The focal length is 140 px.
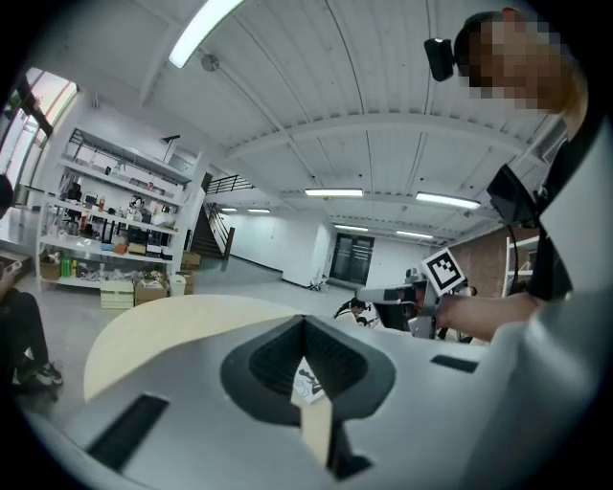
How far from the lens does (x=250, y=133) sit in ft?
6.65

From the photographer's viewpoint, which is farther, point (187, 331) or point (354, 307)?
point (354, 307)

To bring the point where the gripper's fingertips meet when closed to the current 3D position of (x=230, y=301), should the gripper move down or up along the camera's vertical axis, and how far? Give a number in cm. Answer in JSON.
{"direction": "down", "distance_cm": 27.8}

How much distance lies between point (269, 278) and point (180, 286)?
3.23 meters

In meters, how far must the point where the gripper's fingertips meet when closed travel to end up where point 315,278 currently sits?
5.07

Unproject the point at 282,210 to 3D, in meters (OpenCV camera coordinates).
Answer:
(-0.812, -1.313, 5.218)

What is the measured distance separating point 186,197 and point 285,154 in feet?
6.42

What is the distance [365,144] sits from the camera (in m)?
1.81

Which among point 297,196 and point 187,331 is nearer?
point 187,331

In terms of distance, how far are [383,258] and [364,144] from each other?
170.41 inches

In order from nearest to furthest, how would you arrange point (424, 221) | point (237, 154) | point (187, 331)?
1. point (187, 331)
2. point (237, 154)
3. point (424, 221)

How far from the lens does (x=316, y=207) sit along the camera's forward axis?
464.4 cm

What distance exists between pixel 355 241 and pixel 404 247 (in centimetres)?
188.6

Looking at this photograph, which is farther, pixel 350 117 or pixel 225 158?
pixel 225 158

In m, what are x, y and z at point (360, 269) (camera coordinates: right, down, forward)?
(2.163, 0.919, 5.283)

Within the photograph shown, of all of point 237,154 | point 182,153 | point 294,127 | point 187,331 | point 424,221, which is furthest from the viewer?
point 182,153

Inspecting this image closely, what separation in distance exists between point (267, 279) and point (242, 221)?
2.86 meters

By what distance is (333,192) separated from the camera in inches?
109.40

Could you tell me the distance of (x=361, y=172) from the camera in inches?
100.00

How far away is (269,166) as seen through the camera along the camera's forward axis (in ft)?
9.88

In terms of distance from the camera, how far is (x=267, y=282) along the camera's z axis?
175.33 inches

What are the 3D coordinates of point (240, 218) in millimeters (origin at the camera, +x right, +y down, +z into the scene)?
(-2734, -1165, 5919)

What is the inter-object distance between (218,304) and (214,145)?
3086 millimetres

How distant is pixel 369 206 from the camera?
3916 millimetres

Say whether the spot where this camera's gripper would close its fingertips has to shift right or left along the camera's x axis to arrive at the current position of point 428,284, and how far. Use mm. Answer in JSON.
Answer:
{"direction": "right", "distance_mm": 195}

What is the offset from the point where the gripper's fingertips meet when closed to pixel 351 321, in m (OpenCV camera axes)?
(0.582, 0.881, 1.506)

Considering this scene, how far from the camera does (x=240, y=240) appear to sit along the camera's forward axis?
5872 millimetres
